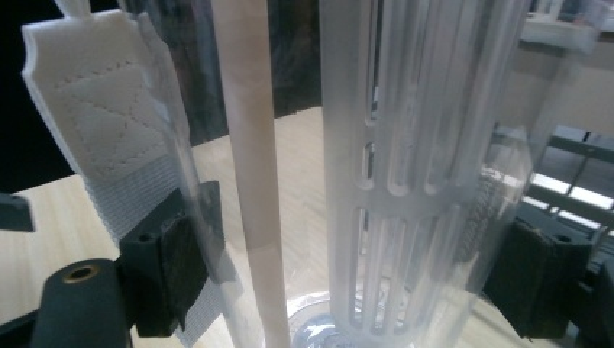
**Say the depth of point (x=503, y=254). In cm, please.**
7.6 centimeters

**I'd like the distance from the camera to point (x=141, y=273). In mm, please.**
64 millimeters

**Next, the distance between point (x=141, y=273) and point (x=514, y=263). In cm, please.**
8.2 centimeters

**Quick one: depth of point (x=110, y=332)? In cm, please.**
4.7 centimeters

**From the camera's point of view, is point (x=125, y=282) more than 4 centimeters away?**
yes

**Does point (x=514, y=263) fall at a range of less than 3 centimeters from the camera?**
no

